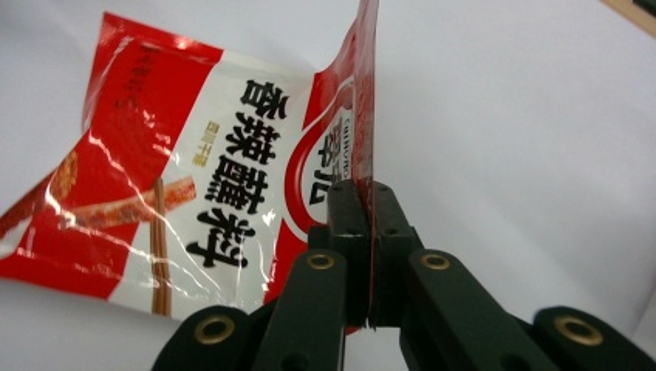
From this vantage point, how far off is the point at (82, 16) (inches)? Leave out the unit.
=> 8.1
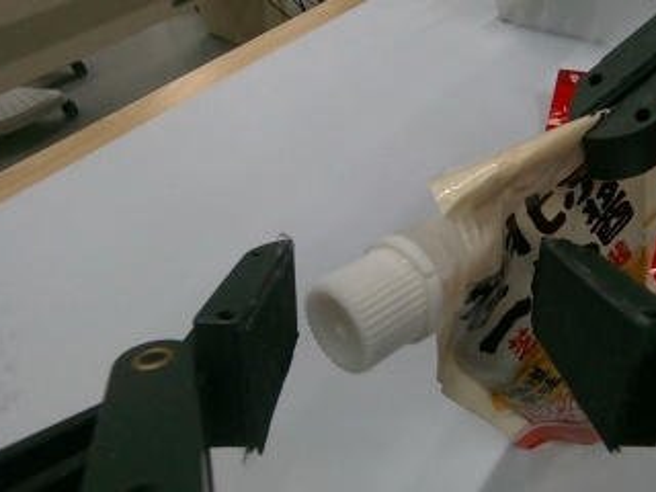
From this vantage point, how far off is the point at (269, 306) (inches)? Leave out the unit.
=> 3.3
